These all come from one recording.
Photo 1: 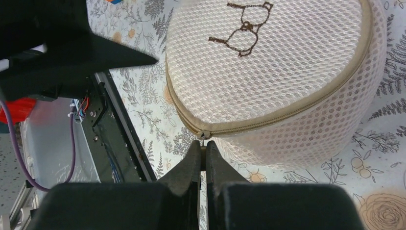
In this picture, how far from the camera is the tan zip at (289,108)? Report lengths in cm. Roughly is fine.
13 centimeters
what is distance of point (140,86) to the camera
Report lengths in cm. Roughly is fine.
39 centimeters
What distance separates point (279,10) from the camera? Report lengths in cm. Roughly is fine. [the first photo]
16 centimeters
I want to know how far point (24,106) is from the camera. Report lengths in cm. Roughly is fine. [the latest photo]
77 centimeters
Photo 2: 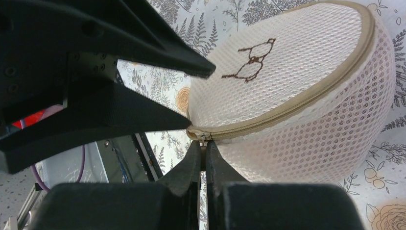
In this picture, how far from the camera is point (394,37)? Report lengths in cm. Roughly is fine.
19 centimeters
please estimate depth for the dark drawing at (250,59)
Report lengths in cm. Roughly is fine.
17 centimeters
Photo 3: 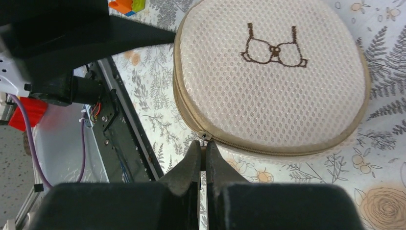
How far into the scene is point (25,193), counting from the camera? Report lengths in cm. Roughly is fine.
179 centimeters
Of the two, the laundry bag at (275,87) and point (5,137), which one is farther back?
Point (5,137)
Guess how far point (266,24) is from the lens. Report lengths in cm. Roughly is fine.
17 centimeters
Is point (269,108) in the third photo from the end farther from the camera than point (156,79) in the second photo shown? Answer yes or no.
No
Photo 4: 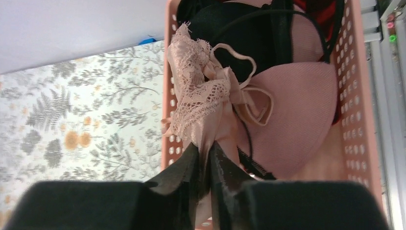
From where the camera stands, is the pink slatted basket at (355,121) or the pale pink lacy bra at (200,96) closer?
The pale pink lacy bra
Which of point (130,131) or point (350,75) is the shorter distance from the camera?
Point (350,75)
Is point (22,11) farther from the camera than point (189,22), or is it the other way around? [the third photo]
Point (189,22)
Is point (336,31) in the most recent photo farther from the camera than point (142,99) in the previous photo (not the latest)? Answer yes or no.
No
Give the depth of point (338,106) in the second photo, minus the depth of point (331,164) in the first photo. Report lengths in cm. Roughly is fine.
-7 centimeters
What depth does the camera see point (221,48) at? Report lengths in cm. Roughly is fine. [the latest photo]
23 centimeters
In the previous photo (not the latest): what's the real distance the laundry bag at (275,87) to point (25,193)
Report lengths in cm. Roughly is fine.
237 centimeters
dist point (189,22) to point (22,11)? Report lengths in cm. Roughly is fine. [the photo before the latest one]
11 centimeters
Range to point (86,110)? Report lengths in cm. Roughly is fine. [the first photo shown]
50 centimeters
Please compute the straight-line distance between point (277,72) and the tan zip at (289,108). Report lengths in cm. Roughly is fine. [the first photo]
3 centimeters
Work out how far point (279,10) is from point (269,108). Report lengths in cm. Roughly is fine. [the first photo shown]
8 centimeters
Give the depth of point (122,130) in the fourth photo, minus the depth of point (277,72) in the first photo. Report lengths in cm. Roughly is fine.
24 centimeters
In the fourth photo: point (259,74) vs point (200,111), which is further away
Point (259,74)
